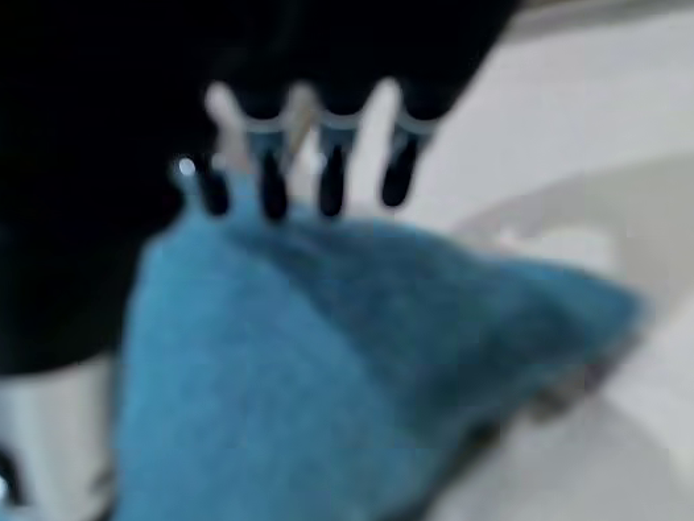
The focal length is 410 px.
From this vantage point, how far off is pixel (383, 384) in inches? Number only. 5.3
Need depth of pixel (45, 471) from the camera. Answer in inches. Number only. 2.5
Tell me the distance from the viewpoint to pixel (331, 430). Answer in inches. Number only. 5.0
